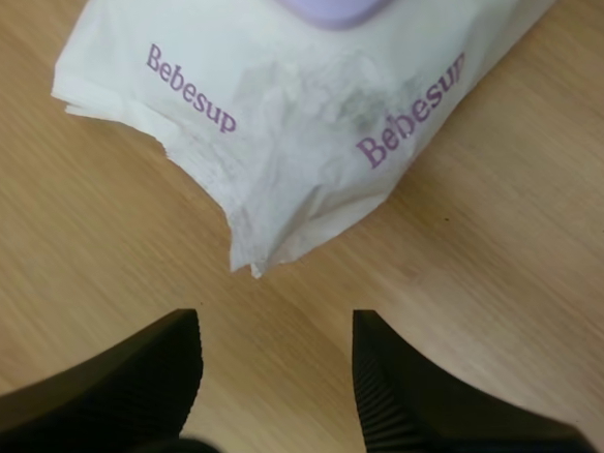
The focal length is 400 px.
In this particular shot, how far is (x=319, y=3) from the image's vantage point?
11.9 cm

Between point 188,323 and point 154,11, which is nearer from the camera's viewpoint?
point 188,323

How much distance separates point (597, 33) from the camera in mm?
187

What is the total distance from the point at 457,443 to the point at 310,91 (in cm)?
10.3

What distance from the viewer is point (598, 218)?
169mm

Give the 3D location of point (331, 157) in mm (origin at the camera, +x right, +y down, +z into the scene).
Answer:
(9, -21, 125)

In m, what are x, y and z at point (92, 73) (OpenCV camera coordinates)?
(-0.081, -0.059, 0.157)

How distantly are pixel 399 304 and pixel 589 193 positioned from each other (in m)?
0.098

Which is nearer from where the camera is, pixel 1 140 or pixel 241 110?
pixel 241 110

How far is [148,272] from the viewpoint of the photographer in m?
0.184

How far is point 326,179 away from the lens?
0.411 ft

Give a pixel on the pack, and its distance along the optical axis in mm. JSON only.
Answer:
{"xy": [291, 129], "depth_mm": 127}

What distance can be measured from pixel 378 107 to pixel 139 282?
0.129m

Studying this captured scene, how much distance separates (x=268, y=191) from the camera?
13.1 centimetres

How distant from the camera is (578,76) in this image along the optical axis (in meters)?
0.184

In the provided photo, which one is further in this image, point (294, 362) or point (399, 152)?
point (294, 362)

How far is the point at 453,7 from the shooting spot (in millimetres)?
123

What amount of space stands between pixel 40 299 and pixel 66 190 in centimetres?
5.2
